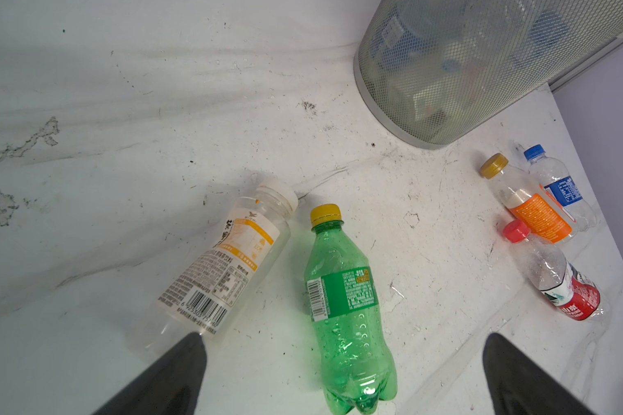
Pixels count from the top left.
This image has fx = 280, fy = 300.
Input: To keep the white-labelled bottle at (199, 304) from colliding with the green soda bottle at (358, 364), which sideways direction in the image should it not be moved, left or right?
A: right
B: left
Output: A
Input: Hand placement for shoving the white-labelled bottle at (199, 304) toward the gripper: left or right side of it, from the camera's view?
A: left
B: right
Output: A
